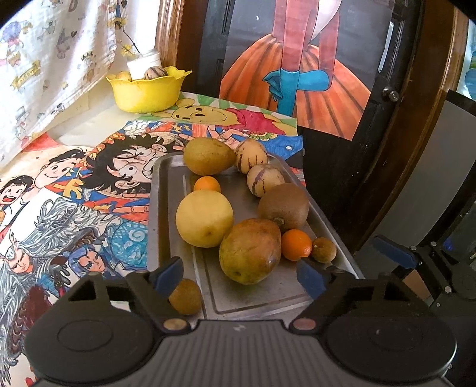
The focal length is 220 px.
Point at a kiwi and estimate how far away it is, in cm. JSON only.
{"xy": [284, 205], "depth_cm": 20.6}
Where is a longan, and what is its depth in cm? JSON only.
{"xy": [185, 296], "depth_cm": 14.8}
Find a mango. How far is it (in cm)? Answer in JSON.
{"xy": [250, 251], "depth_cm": 16.3}
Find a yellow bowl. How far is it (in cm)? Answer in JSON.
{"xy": [147, 92], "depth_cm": 41.2}
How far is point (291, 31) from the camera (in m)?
0.60
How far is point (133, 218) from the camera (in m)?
0.23
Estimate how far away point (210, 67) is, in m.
0.72
